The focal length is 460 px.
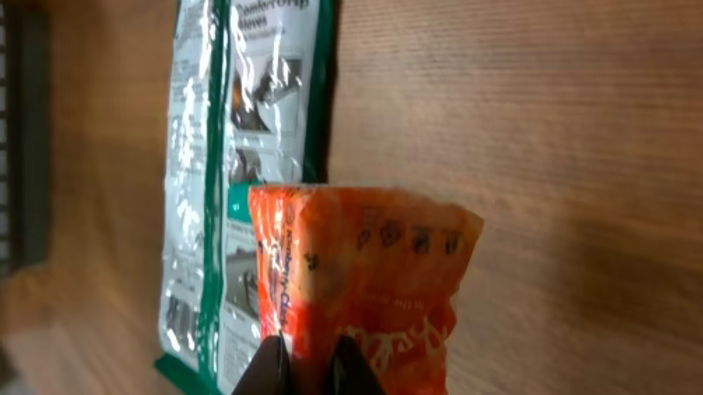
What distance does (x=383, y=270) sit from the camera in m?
0.095

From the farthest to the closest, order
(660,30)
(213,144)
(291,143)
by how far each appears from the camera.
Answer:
(213,144)
(291,143)
(660,30)

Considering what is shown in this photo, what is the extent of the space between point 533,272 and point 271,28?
0.151 metres

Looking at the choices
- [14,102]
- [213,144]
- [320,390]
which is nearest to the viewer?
[320,390]

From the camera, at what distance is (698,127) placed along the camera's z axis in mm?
122

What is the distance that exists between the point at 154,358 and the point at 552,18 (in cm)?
34.7

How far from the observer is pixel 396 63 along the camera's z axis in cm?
18.1

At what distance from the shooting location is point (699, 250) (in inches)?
4.89

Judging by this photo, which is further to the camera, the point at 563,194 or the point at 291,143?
the point at 291,143

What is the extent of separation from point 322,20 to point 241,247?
11.9 cm

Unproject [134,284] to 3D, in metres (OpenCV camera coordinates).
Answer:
(-0.180, 0.072, 0.361)

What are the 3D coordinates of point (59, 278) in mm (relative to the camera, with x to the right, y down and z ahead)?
(-346, 96, 507)

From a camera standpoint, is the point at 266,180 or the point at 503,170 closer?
the point at 503,170

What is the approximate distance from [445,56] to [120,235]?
32.2 cm

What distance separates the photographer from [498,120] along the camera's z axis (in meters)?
0.156

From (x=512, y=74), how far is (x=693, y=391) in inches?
4.00

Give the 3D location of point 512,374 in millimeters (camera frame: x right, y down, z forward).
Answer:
(54, 60, 158)

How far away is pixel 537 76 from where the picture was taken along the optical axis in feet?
0.482

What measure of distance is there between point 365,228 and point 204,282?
0.646 feet

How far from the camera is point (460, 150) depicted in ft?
0.542

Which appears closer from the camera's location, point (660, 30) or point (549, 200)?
point (660, 30)

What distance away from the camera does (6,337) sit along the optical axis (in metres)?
0.751

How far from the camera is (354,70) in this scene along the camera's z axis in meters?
0.195
